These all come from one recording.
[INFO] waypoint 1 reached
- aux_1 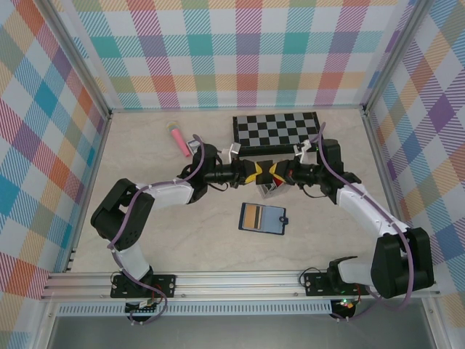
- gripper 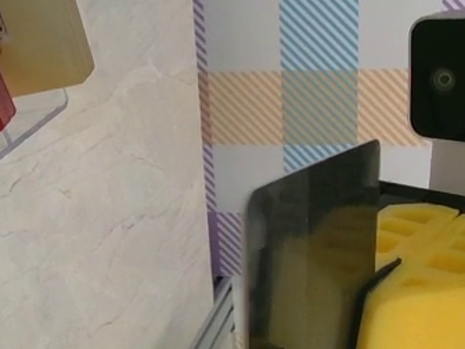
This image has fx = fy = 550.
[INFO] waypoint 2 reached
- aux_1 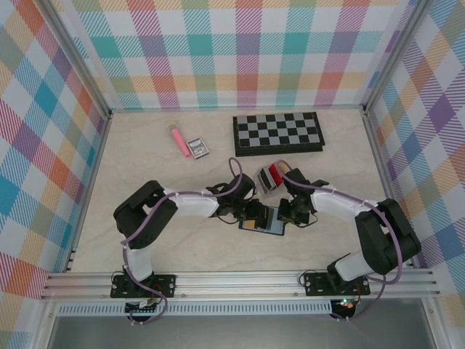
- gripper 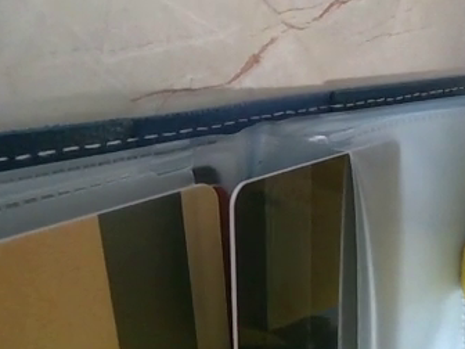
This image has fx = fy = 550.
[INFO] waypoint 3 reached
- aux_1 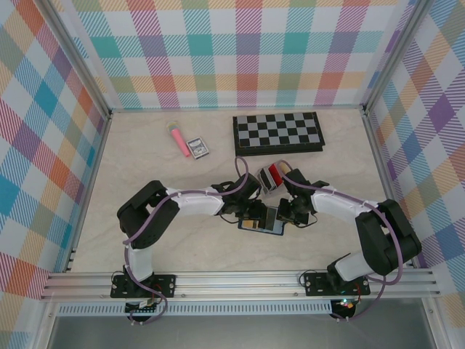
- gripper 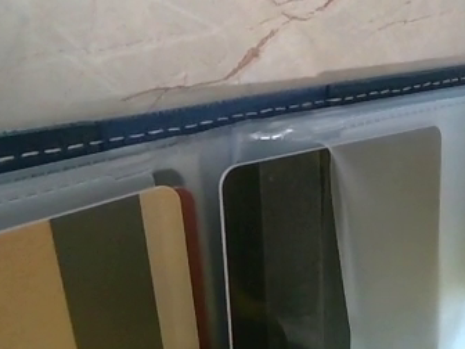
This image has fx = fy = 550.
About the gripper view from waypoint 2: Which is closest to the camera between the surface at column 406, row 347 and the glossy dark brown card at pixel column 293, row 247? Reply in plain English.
Between the surface at column 406, row 347 and the glossy dark brown card at pixel column 293, row 247, the one that comes first in depth is the glossy dark brown card at pixel column 293, row 247.
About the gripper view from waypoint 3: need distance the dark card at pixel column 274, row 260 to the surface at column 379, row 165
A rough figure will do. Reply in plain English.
The 3D distance between the dark card at pixel column 274, row 260 and the surface at column 379, row 165 comes to 3 centimeters.
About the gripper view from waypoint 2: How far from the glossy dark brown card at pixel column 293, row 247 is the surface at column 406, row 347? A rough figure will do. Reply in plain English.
The surface at column 406, row 347 and the glossy dark brown card at pixel column 293, row 247 sit about 6 centimeters from each other.
